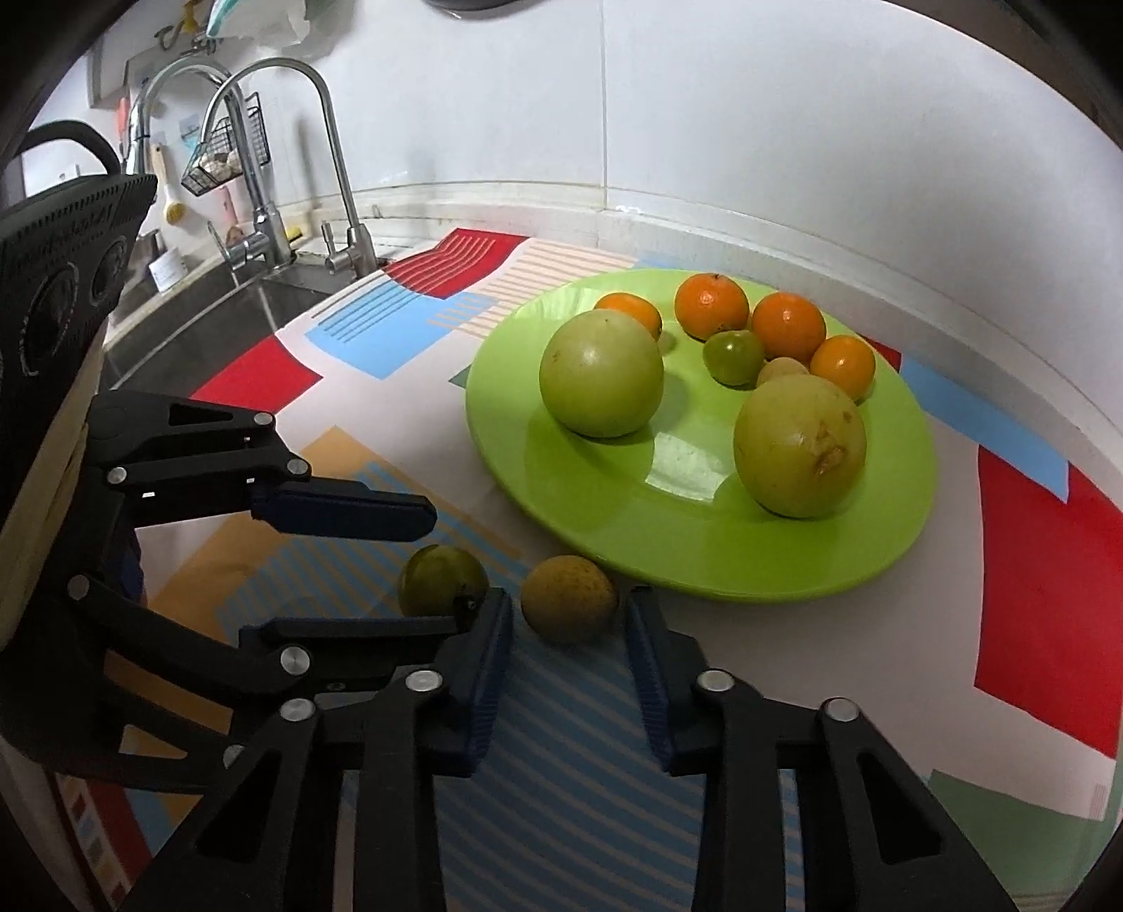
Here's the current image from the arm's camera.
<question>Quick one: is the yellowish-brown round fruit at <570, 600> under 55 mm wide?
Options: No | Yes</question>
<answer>Yes</answer>
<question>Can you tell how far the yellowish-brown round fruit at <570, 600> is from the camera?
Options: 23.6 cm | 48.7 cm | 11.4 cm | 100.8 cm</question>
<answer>11.4 cm</answer>
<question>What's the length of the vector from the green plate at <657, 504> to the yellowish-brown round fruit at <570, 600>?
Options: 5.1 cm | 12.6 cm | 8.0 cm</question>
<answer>5.1 cm</answer>
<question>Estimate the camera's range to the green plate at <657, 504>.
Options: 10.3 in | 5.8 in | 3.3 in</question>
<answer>5.8 in</answer>
